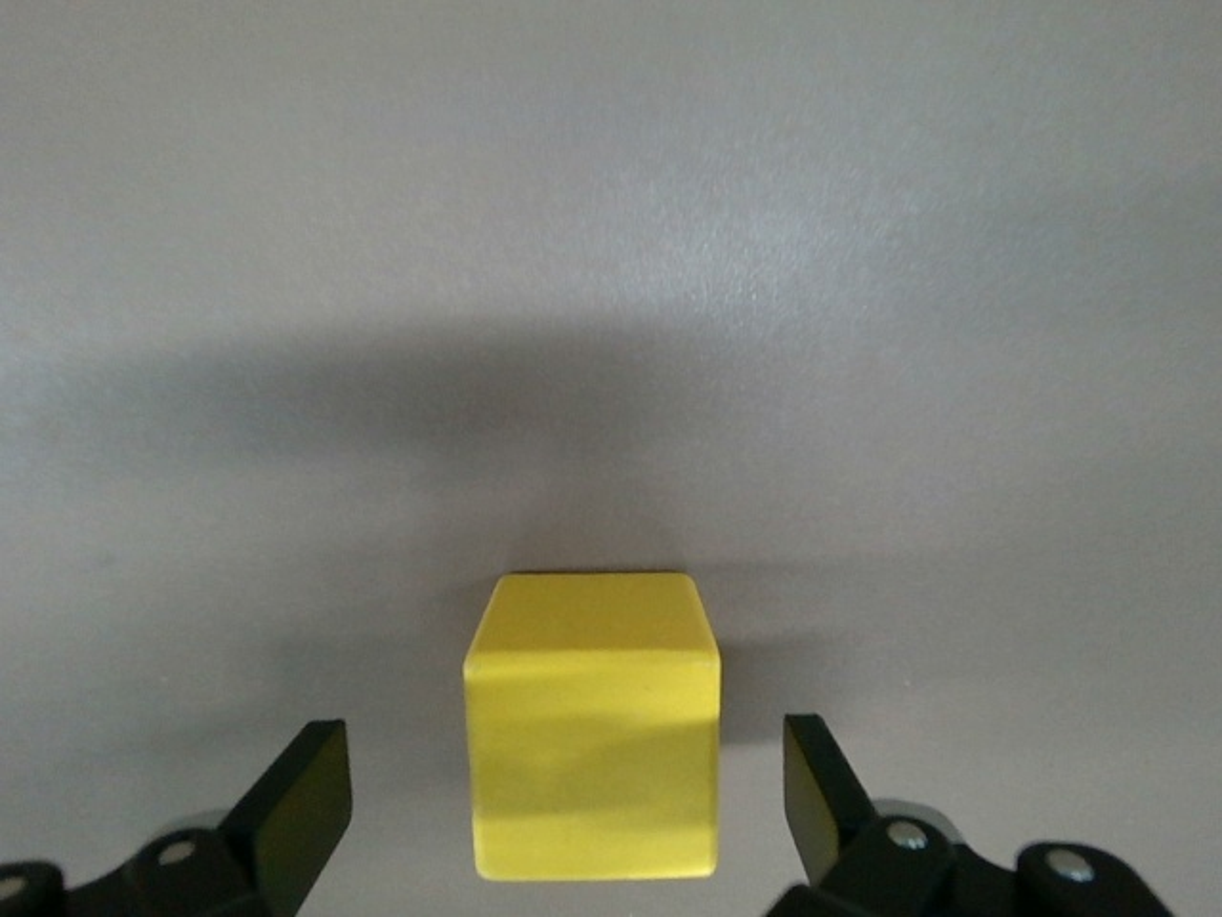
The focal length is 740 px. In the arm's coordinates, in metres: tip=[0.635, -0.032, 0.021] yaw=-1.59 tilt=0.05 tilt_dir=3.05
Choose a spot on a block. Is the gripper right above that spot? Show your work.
Block: at (592, 749)
Going straight down, the gripper lands at: (567, 730)
Offset right in the picture ≈ 0.007 m
Offset up in the picture ≈ 0.006 m (measured parallel to the ground, though from here the point appears below the landing spot)
Picture right, in the arm's axes = (cos(yaw), sin(yaw)) = (cos(-1.59), sin(-1.59)) = (-0.019, -1.000)
Picture up, in the arm's axes = (-sin(yaw), cos(yaw)) = (1.000, -0.019)
Move = offset right × picture right + offset up × picture up = 0.007 × (-0.019, -1.000) + 0.006 × (1.000, -0.019) = (0.006, -0.007) m
Target = tip + move = (0.635, -0.032) + (0.006, -0.007) = (0.641, -0.039) m
Distance to move = √(0.006² + (-0.007)²) = 0.009 m
Lined up (within 0.02 m)? 0.009 < 0.02, so yes
